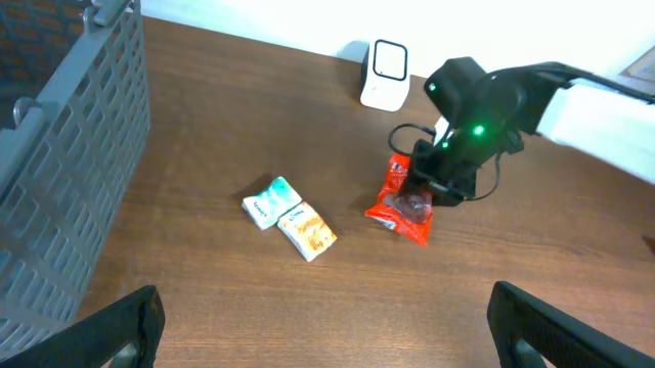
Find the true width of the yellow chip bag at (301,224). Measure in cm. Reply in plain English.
The physical width of the yellow chip bag at (301,224) comes out to 5.4cm.
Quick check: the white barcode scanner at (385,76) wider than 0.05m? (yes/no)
yes
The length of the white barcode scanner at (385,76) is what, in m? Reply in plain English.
In real life, the white barcode scanner at (385,76) is about 0.136m long.
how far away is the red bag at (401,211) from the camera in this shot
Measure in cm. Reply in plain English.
The red bag at (401,211) sits 51.1cm from the camera.
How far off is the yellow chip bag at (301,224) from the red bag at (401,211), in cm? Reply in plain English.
The actual distance between the red bag at (401,211) and the yellow chip bag at (301,224) is close to 15.5cm.
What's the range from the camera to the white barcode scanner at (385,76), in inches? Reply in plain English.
Looking through the camera, the white barcode scanner at (385,76) is about 25.6in away.
